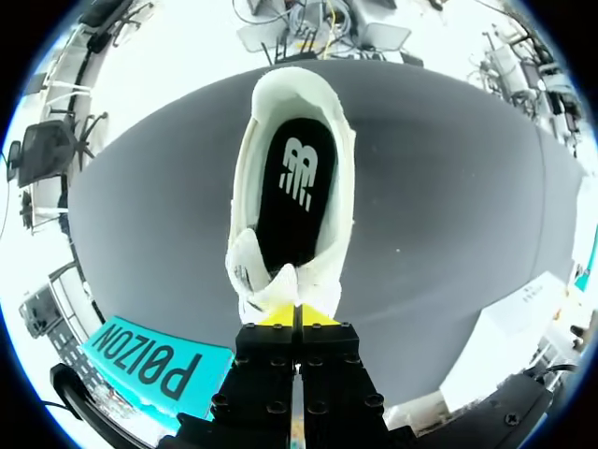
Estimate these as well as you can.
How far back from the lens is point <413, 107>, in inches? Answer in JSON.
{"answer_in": 6.7}
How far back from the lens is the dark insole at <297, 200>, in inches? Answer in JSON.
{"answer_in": 6.6}
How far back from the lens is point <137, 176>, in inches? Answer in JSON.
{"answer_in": 8.5}
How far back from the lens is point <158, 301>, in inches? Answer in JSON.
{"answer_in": 10.6}
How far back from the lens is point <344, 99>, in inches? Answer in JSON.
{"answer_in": 6.9}
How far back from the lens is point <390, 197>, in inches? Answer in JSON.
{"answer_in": 7.9}
